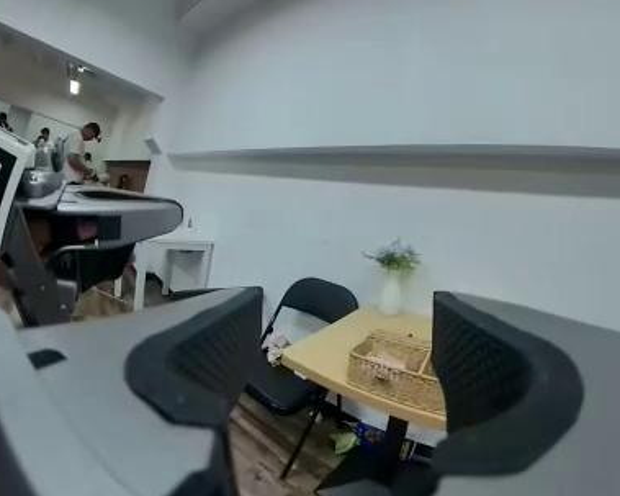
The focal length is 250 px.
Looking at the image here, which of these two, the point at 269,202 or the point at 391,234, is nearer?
the point at 391,234

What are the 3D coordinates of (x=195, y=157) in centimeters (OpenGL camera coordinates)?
(-118.3, 84.7, -230.6)

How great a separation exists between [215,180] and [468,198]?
197.3 centimetres

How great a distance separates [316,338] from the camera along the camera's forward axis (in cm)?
84.1

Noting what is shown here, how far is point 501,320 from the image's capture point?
6.4cm

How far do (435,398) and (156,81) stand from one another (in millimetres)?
3546

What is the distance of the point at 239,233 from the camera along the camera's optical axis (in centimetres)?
183.8

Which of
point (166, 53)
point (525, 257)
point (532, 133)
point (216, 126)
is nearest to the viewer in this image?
point (532, 133)

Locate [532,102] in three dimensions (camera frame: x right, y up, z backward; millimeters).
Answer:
(837, 493, -590)

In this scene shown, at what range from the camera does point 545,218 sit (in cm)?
73.0

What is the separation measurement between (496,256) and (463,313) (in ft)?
3.458

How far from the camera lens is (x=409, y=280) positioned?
3.589 ft

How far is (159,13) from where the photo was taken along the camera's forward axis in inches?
76.15

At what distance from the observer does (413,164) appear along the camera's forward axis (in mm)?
1064

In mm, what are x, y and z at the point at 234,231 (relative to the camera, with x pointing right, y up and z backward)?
(-567, 109, -1872)

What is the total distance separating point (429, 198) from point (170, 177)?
9.149 ft

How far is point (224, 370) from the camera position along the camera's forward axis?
85mm

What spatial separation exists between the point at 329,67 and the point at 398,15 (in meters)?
0.507

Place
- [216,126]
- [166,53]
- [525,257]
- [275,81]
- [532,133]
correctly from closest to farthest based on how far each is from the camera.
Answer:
[532,133]
[525,257]
[275,81]
[216,126]
[166,53]

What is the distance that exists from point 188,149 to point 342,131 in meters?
1.750

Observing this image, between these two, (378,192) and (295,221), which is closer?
(378,192)

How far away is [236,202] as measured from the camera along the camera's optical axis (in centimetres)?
188.1
